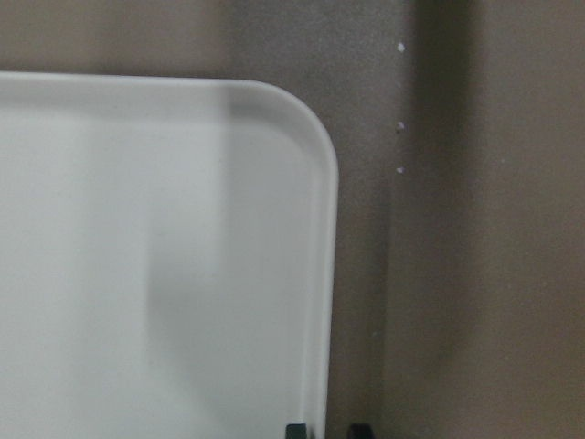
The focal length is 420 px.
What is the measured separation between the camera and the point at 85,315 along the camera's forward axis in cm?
16.4

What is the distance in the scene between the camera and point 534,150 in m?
0.158

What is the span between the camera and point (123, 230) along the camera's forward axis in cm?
16.5

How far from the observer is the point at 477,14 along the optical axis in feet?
0.532

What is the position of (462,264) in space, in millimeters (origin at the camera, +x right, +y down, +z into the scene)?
(63, 17, 156)

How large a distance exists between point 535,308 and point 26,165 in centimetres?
20.2

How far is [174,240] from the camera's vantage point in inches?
6.46

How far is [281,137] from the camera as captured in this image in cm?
16.4

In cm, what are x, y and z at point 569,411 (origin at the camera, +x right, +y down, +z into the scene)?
(9.9, 6.9, 15.1)

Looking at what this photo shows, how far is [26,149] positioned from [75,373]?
0.091 metres

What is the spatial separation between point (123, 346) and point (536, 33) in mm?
199

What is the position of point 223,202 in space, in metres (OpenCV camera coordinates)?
(-0.027, -0.006, 0.164)

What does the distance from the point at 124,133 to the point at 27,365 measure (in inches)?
3.88

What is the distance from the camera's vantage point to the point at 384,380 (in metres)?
0.155

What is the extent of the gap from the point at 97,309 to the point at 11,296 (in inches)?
1.39

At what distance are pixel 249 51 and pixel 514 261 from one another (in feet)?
0.421

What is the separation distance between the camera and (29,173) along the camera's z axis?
168 millimetres

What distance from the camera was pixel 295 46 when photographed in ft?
0.542
